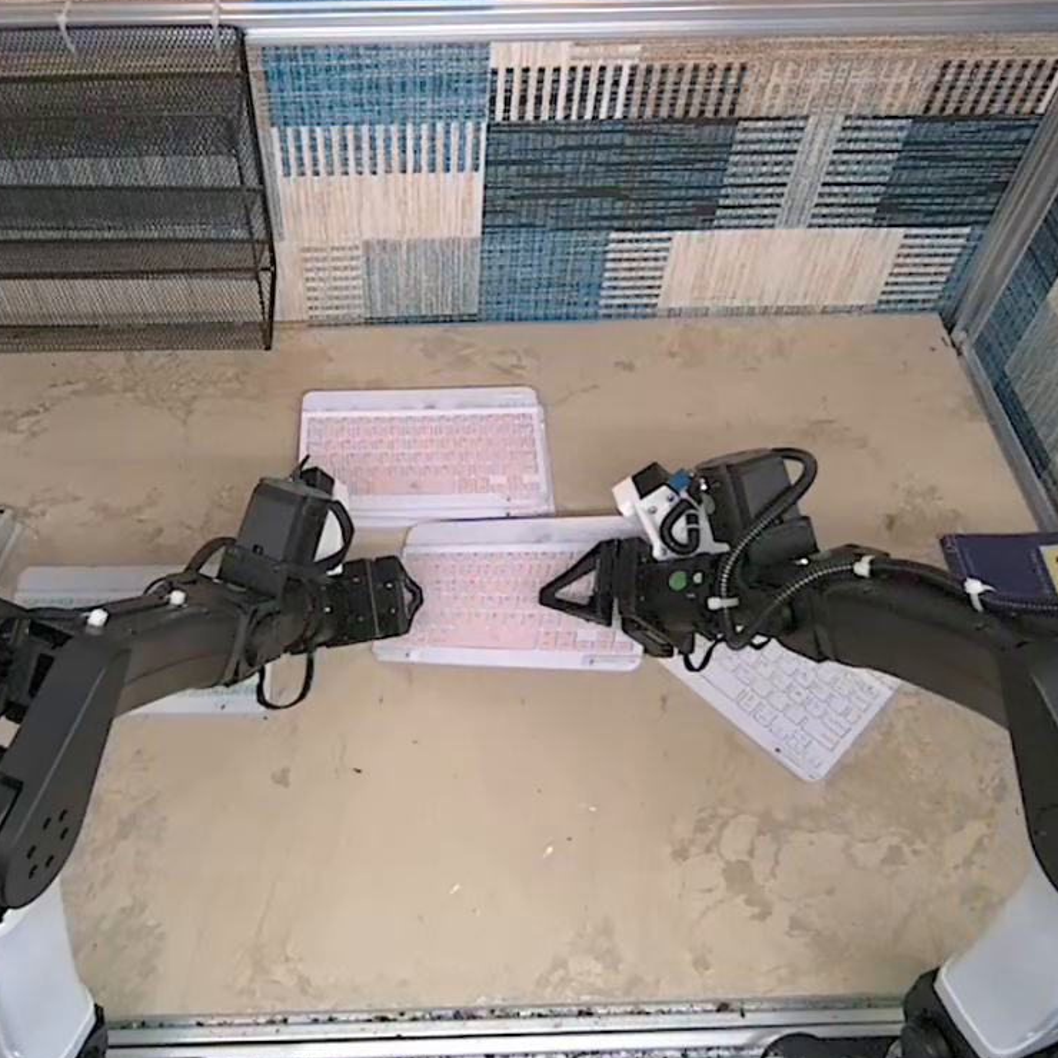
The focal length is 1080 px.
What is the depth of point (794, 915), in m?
0.84
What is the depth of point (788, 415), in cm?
116.4
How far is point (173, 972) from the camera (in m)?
0.82
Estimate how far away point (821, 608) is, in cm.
68.3
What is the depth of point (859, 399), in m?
1.17
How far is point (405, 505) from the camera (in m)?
1.08
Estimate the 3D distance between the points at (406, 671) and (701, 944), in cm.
31.4
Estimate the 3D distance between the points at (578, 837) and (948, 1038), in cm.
28.8
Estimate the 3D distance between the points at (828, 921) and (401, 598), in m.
0.41
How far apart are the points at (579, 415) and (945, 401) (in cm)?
39.0
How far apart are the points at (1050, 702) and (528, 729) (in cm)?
50.2
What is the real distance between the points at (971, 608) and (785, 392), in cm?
62.1
